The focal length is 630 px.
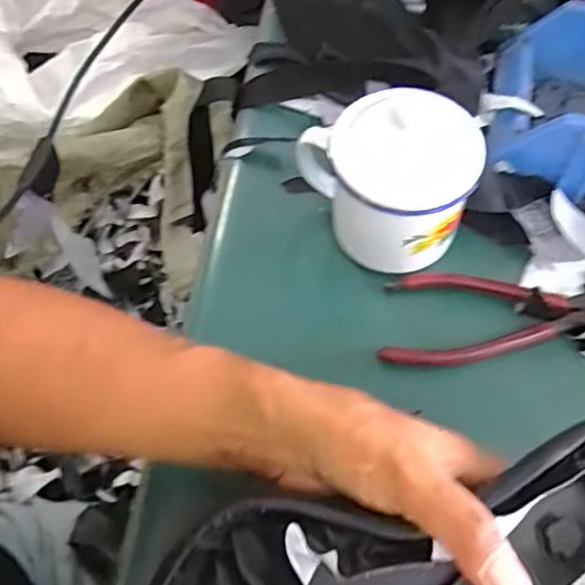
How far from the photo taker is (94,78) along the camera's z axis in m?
1.047

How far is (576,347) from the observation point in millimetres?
376

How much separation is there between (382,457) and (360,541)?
3.4 centimetres

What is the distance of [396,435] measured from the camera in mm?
273

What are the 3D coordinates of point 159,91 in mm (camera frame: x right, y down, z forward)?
(-199, -303, 923)

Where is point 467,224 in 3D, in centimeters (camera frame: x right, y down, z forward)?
(11.7, -4.7, 41.8)

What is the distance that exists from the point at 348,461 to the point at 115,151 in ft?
2.470

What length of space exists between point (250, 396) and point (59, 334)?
0.097 meters

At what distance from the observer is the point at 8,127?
3.322ft

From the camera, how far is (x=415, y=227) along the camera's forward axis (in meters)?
0.357

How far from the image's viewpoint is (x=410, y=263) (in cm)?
39.8

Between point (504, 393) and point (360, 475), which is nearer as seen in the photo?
point (360, 475)

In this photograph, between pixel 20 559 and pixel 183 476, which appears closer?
pixel 183 476

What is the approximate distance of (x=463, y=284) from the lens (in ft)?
1.298

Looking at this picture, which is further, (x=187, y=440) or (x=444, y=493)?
(x=187, y=440)

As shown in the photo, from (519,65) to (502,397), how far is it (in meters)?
0.234

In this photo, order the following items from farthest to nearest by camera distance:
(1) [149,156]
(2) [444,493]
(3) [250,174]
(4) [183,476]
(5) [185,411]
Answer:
(1) [149,156]
(3) [250,174]
(4) [183,476]
(5) [185,411]
(2) [444,493]

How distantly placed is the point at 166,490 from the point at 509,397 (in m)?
0.204

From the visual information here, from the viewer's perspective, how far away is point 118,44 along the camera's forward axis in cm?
104.5

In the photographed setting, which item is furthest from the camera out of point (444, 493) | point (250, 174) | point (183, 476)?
point (250, 174)

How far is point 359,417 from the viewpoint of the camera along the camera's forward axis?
276 mm

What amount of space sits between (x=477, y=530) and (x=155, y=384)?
0.485 feet

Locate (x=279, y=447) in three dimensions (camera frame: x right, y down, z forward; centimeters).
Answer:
(-0.5, 6.6, 29.1)
